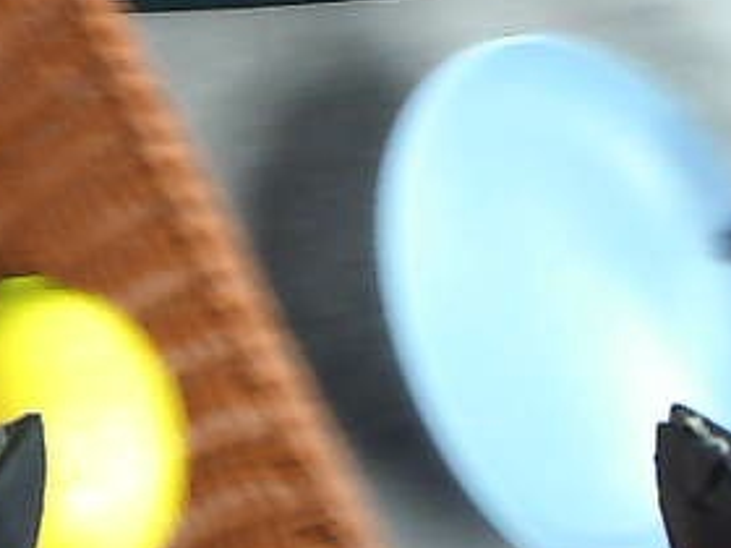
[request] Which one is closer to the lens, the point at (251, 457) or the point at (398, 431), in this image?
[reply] The point at (251, 457) is closer to the camera.
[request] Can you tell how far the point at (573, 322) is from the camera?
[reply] Close to 0.493 m.
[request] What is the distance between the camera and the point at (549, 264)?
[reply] Close to 0.496 m.
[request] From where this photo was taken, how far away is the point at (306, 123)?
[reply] I'd say 0.459 m.
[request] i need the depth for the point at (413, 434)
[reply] The camera is 0.432 m from the point at (413, 434).
